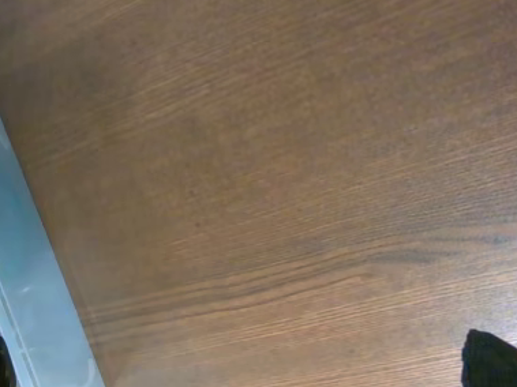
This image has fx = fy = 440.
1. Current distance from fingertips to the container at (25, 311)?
30.3 centimeters.
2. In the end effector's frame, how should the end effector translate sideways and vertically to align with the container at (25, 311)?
Left 15.9 centimeters and down 15.4 centimeters.
